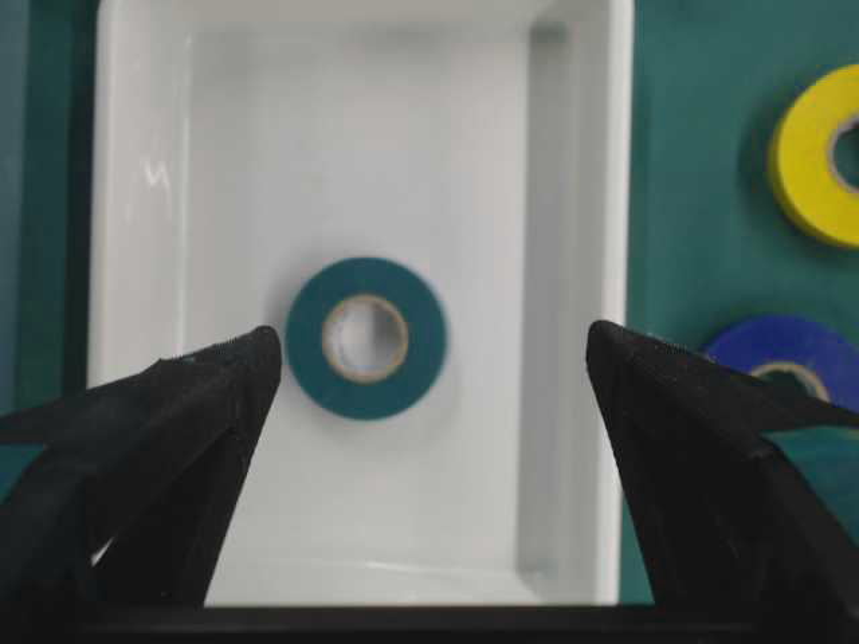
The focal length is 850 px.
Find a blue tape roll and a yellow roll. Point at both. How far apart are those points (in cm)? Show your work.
Blue tape roll: pixel (380, 281), depth ≈ 36.7 cm
Yellow roll: pixel (815, 195), depth ≈ 34.8 cm
Difference in the image plane ≈ 18.2 cm
Depth difference = 36.7 - 34.8 = 1.9 cm
Straight-line distance = √(difference in the image plane² + depth difference²) = √(18.2² + 1.9²) = 18.3 cm
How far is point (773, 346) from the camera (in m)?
0.350
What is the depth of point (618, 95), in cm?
33.8
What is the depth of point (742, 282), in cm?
36.9
